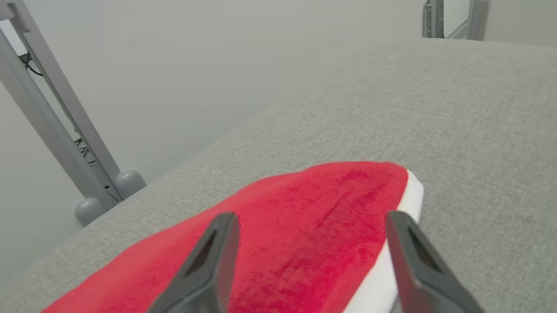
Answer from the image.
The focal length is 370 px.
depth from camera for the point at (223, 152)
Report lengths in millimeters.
Around 369 millimeters
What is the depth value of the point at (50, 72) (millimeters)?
Around 527 millimeters
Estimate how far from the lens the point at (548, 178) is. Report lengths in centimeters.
Around 23.4 centimeters
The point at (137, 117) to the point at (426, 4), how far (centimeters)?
Around 88.9 centimeters
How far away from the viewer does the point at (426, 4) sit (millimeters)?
Around 1085 millimeters
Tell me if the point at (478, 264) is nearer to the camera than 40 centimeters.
Yes
